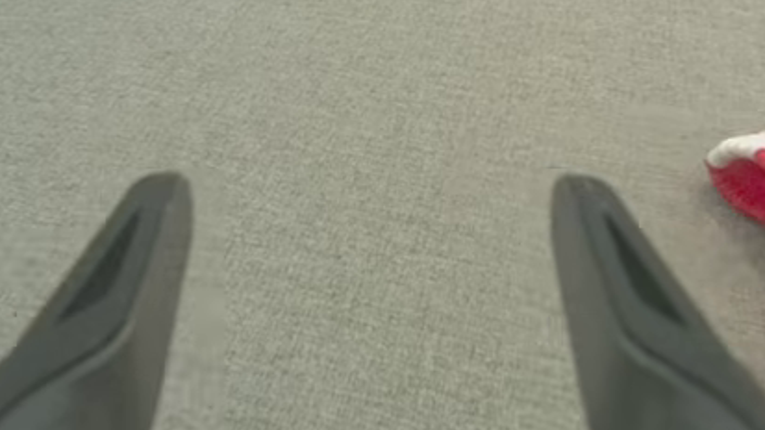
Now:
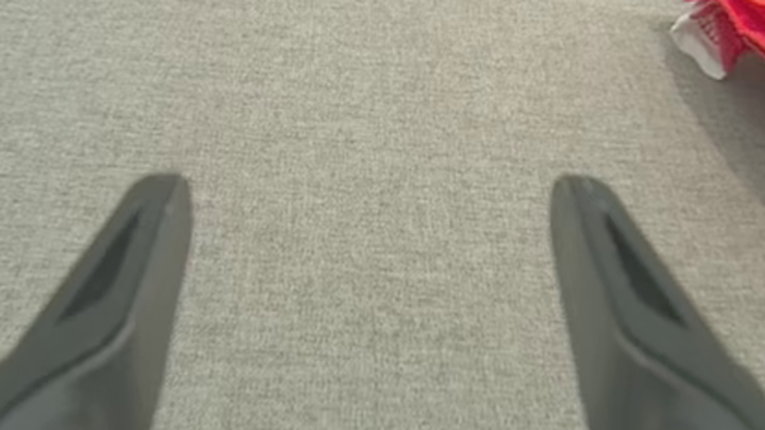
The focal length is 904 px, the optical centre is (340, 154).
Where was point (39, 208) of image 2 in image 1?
[503, 291]
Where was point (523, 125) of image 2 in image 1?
out of view
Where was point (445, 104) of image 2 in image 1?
out of view
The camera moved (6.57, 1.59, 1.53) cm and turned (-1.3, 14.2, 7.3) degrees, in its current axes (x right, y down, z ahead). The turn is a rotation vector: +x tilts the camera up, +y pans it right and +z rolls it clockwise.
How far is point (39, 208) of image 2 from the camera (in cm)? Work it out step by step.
In image 1: (503, 291)
Lens distortion: small
With the camera's turn undone = (503, 291) rotated by (1.3, -14.2, -7.3) degrees = (292, 261)
Disparity in x = 292 - 39 = 253 px
Pixels from centre = 292 - 340 = -48 px
Depth = (focal length * move right - pixels from centre * move ahead) / disparity = (904 * 6.57 - (-48) * 1.53) / 253 = (5939.28 - (-73.44)) / 253 = 6012.72 / 253 = 23.8 cm
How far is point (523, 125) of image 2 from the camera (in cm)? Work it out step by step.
In image 1: out of view, so can't triangulate
Depth by eye: about 27.3 cm
